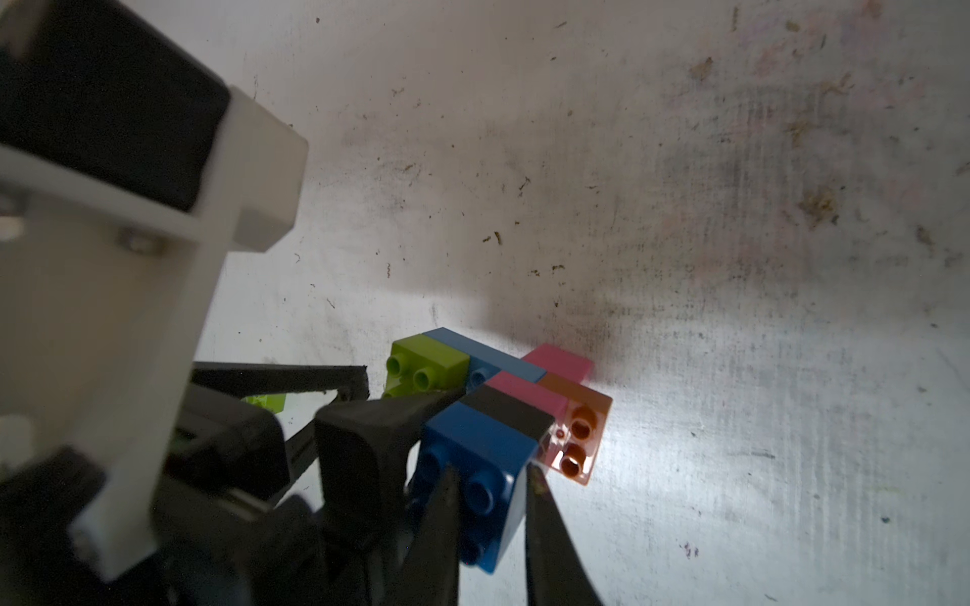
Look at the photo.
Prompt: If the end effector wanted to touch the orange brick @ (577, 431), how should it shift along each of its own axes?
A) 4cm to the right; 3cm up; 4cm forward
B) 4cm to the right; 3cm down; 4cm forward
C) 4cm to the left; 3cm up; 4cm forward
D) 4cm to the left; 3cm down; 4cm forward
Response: B) 4cm to the right; 3cm down; 4cm forward

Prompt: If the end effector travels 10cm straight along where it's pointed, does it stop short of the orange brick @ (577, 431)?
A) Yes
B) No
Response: B) No

